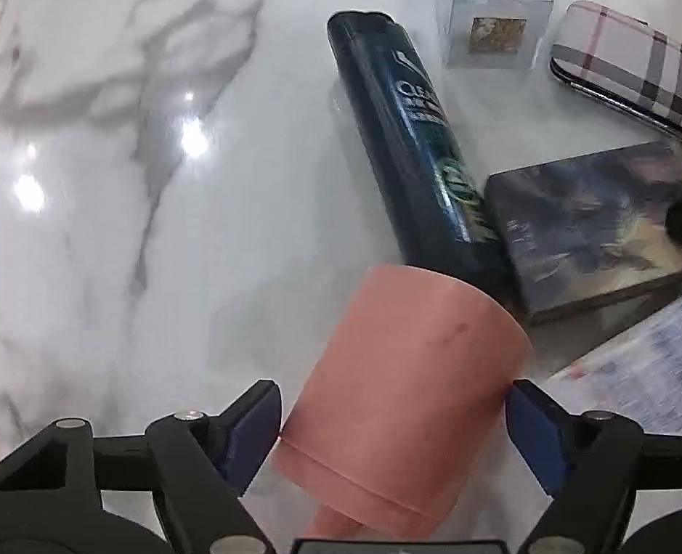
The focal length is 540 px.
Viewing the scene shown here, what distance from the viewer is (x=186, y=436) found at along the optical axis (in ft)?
0.301

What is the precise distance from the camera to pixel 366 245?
21.9 centimetres

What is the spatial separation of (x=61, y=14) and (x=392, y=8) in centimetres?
22.0

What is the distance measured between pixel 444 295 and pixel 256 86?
0.178 meters

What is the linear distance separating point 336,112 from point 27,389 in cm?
19.1

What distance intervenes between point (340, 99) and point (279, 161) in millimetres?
42

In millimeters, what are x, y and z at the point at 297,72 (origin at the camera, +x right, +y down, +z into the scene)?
(-23, -101, 255)

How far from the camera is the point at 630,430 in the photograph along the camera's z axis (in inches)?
3.35

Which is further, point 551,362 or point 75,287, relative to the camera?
point 75,287

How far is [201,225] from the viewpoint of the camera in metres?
0.229

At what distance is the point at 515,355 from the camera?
0.409 feet

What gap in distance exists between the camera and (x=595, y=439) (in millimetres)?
84

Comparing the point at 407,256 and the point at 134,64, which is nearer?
the point at 407,256

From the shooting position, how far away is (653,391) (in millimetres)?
155

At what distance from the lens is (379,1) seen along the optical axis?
10.57 inches

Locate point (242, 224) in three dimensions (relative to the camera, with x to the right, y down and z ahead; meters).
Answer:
(-0.042, -0.022, 0.227)

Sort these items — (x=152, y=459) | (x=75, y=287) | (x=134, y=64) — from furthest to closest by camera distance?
1. (x=134, y=64)
2. (x=75, y=287)
3. (x=152, y=459)

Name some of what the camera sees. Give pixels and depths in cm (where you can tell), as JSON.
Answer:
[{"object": "bottle", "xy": [419, 142], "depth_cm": 19.9}, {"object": "pink cup", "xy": [404, 389]}, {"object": "plaid case", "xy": [651, 77], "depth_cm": 21.3}, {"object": "clear cube box", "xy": [492, 4]}]
